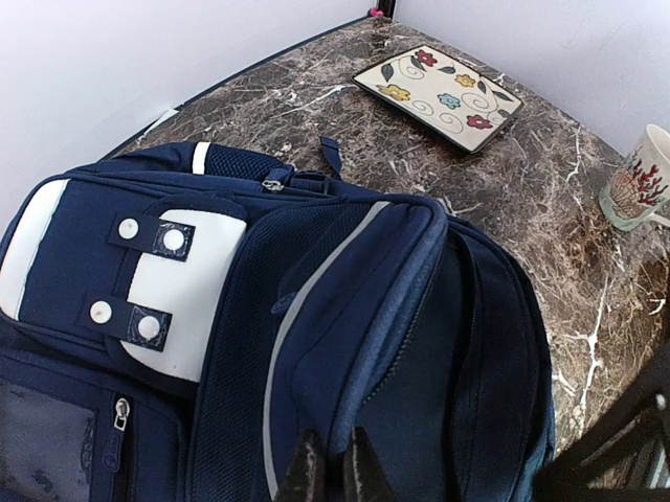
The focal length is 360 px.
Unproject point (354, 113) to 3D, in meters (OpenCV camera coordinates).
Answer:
(0.039, -0.187, 0.459)

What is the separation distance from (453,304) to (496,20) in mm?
664

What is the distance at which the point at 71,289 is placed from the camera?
0.201 m

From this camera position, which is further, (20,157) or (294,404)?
(20,157)

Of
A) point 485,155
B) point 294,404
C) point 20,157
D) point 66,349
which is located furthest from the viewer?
point 485,155

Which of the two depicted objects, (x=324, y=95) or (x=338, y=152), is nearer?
(x=338, y=152)

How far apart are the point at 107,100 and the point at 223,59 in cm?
19.5

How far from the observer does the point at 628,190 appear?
35.3cm

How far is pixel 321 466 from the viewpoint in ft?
0.239

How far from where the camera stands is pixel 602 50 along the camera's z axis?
1.454 feet

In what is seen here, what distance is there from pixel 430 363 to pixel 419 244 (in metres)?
0.107

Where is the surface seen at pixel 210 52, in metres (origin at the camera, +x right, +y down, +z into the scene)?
(-0.170, -0.295, 0.457)

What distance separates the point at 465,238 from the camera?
0.211 metres

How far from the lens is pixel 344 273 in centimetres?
12.9

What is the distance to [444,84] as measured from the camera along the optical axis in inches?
19.73

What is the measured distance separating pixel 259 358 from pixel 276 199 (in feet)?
0.357

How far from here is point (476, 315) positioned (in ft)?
0.657

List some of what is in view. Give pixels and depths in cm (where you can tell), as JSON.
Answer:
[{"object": "cream ceramic mug", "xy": [639, 183]}, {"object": "large navy-blue fabric backpack", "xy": [398, 314], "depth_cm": 10.1}, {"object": "bag", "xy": [345, 314], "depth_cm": 11.1}]
